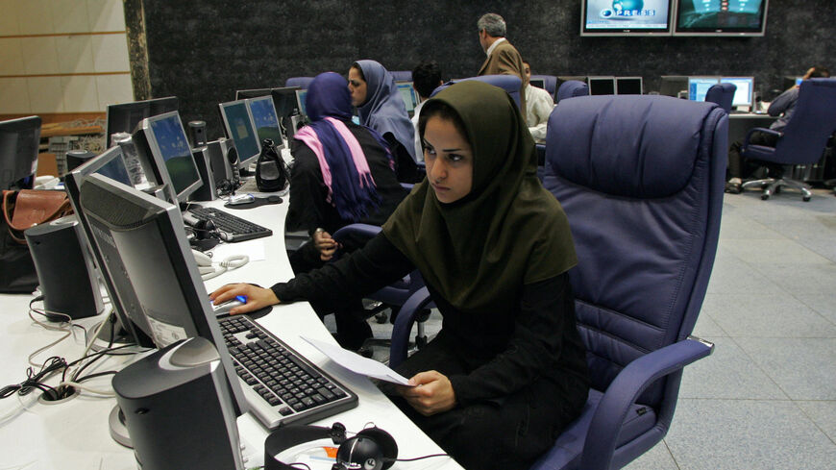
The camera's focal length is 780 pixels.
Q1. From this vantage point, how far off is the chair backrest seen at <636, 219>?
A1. about 1.82 m

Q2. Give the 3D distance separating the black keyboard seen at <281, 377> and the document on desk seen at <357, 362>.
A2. about 0.16 m

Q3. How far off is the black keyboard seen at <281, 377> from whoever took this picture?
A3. about 1.51 m

